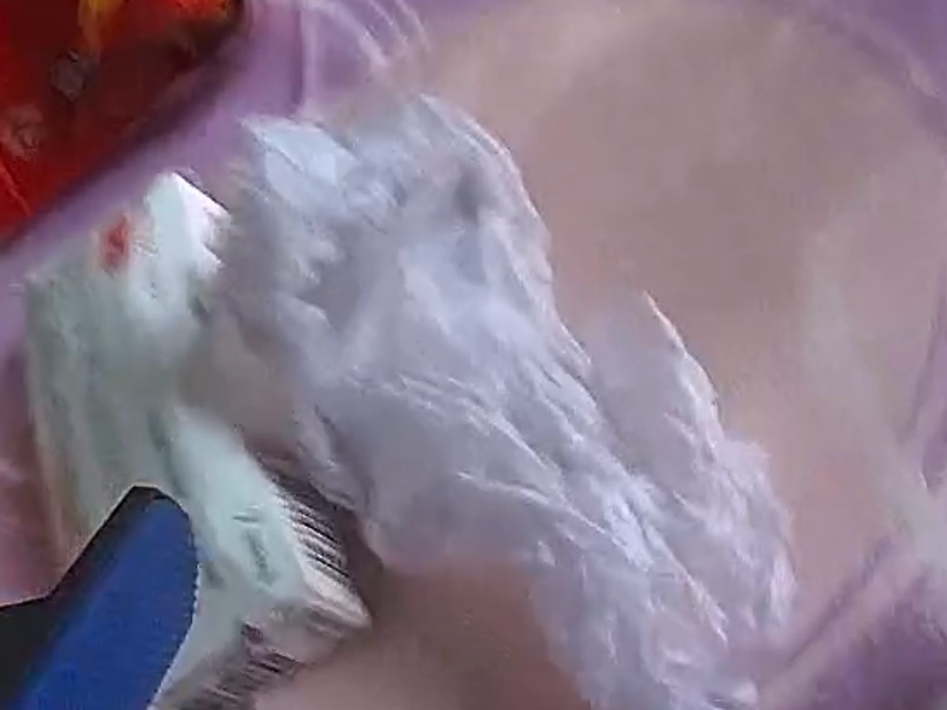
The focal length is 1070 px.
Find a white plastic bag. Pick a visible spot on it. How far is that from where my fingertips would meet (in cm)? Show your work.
Where the fingertips would meet: pixel (617, 499), depth ≈ 12.9 cm
White plastic bag: pixel (388, 331), depth ≈ 14.9 cm
Forward = object depth - fingertip depth = 14.9 - 12.9 = 2.0 cm
Right of the fingertips ≈ -3.2 cm
Down from the fingertips ≈ -1.8 cm
Distance = √(forward² + right² + down²) = √(2.0² + (-3.2)² + (-1.8)²) = 4.2 cm
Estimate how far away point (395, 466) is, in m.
0.139
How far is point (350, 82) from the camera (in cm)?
23.1
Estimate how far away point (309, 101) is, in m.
0.232
